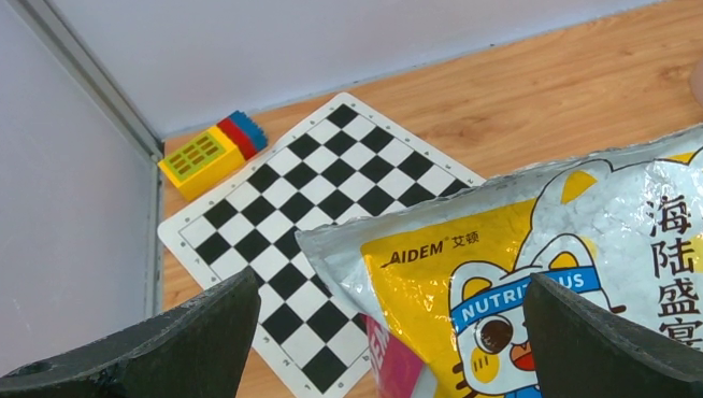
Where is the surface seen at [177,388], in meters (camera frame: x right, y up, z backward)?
(-0.035, -0.038, -0.095)

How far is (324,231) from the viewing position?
24.6cm

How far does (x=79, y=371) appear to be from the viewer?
0.245 ft

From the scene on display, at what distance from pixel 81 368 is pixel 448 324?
232 millimetres

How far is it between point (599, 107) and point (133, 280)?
0.660 metres

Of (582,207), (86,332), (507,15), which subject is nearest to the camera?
(582,207)

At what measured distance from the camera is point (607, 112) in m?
0.609

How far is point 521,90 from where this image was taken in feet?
2.170

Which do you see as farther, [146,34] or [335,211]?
[146,34]

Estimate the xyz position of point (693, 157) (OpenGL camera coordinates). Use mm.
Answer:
(205, 25, -261)

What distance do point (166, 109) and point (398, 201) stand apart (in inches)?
15.48

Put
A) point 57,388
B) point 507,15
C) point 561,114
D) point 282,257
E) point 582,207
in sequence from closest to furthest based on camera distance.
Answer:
point 57,388, point 582,207, point 282,257, point 561,114, point 507,15

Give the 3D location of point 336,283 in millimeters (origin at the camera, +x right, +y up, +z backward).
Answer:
(-8, -50, -273)

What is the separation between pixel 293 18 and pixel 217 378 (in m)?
0.618

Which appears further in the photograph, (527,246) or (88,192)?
(88,192)

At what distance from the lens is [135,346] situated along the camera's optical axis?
3.48 inches

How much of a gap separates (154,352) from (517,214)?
0.226m

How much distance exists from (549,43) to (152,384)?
0.763 meters

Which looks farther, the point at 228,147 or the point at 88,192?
the point at 228,147

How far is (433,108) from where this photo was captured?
2.216ft

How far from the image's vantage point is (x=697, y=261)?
265mm

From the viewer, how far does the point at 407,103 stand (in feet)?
2.262

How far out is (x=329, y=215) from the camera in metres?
0.599
